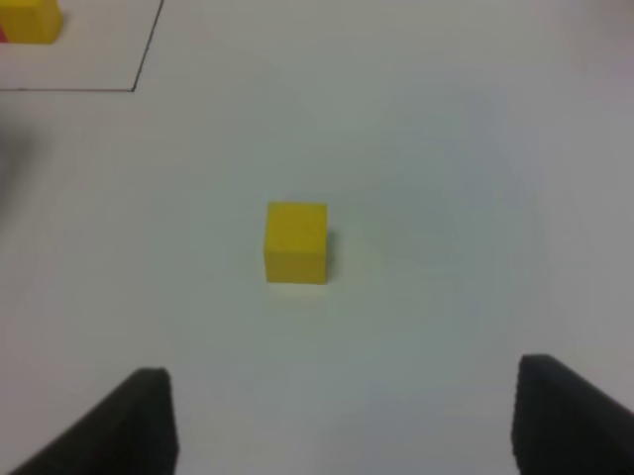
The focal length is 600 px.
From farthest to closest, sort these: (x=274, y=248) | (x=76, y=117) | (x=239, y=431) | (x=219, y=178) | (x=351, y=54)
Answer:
(x=351, y=54), (x=76, y=117), (x=219, y=178), (x=274, y=248), (x=239, y=431)

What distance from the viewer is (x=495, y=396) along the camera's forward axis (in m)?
0.360

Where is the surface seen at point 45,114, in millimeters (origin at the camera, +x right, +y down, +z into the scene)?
(-226, -103, 503)

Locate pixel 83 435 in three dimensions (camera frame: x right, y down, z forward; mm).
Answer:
(-35, 29, 91)

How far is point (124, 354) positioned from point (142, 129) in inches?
8.01

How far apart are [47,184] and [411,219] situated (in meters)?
0.273

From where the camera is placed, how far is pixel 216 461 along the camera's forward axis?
334mm

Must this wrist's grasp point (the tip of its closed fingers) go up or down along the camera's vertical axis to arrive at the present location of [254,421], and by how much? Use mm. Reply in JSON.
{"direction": "down", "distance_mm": 75}

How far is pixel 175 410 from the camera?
352mm

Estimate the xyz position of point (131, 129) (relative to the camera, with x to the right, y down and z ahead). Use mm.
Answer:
(-153, -89, 495)

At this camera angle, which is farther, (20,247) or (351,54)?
(351,54)

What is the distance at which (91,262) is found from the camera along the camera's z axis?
0.414 meters

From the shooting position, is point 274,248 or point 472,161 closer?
point 274,248

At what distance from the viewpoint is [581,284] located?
1.346 feet

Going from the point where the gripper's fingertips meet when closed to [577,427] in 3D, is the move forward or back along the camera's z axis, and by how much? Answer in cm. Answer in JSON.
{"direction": "back", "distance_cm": 2.7}

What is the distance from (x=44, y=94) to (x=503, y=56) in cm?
41.0

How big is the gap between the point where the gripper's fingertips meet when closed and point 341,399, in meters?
0.246

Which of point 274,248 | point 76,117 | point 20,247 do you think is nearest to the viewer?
point 274,248

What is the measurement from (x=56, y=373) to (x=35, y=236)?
0.112 m

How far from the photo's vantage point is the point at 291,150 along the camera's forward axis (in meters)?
0.483

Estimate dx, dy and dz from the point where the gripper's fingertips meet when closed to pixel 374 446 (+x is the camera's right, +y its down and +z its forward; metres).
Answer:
(0.029, 0.087, 0.220)

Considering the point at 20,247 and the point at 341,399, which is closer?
the point at 341,399

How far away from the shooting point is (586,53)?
0.568m

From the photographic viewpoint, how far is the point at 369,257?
0.421m

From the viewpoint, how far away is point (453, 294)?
404 mm

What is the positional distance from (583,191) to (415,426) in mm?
234

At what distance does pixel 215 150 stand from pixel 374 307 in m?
0.187
